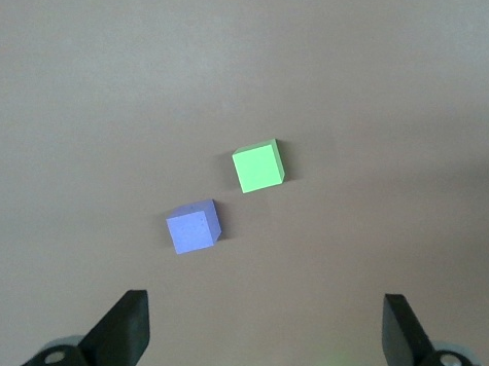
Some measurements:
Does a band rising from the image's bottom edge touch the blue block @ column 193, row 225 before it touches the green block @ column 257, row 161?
yes

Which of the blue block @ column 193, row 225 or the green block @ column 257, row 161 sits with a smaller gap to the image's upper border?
the green block

